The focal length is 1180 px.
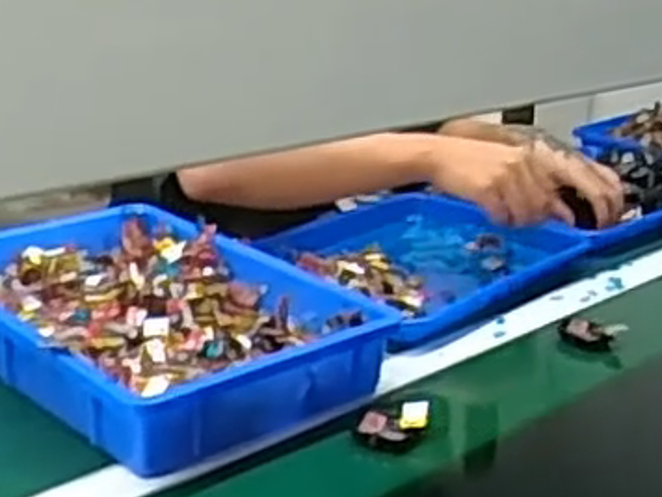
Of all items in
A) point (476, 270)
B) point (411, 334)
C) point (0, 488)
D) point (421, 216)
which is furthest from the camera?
point (421, 216)

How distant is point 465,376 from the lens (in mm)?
1045

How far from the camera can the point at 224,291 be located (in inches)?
40.36

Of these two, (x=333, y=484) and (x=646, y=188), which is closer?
(x=333, y=484)

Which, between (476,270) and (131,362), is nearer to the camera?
(131,362)

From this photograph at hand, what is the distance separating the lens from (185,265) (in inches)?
40.90

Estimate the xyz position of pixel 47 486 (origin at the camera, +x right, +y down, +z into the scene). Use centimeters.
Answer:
(-17.9, 15.0, 79.4)

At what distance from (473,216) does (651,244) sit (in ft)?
0.633

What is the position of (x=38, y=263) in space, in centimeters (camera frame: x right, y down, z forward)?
(-24.7, 1.1, 104.0)

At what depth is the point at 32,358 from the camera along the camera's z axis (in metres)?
0.871

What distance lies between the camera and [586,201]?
1277mm

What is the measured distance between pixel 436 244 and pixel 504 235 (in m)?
0.076

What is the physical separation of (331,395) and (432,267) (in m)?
0.338

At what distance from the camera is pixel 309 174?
1.122 meters

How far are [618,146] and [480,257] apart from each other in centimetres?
41.9

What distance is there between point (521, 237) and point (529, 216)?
8.1 cm

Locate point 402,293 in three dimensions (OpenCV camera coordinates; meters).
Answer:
(0.066, 0.040, 1.081)

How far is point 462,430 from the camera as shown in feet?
2.841

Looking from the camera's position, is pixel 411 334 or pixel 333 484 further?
pixel 411 334

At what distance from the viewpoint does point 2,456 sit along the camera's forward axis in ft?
2.685

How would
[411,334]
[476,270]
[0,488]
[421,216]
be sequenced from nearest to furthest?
[0,488] → [411,334] → [476,270] → [421,216]

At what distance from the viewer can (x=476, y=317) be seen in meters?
1.067

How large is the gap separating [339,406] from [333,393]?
1.1 centimetres
